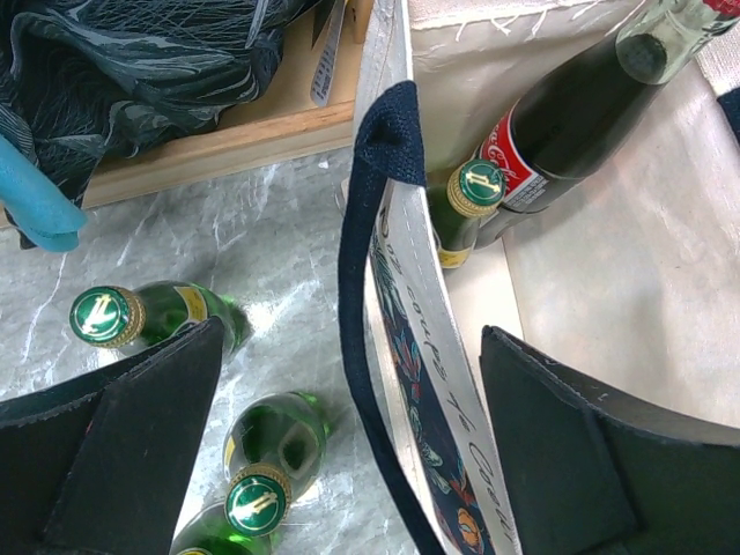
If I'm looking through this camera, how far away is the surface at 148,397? The camera is 10.1 cm from the surface at 148,397.
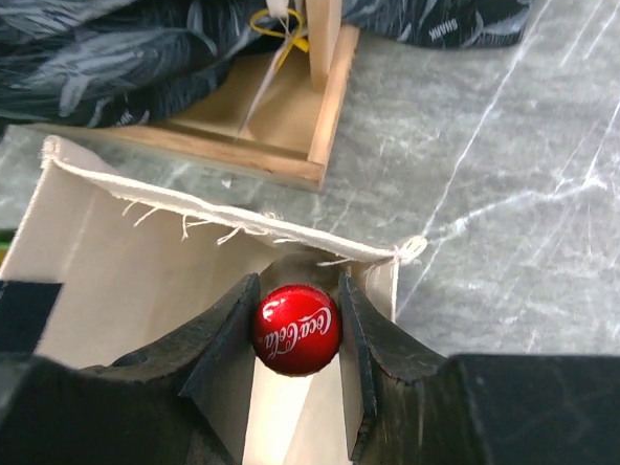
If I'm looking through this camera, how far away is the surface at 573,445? The camera is 3.0 cm from the surface at 573,445.
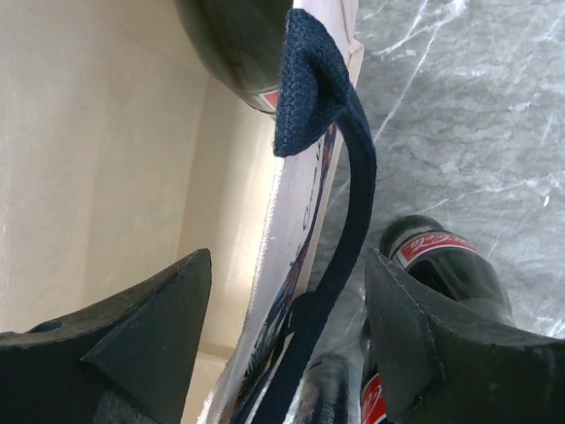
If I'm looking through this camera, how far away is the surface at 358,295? The camera is 36.2 cm from the surface at 358,295.
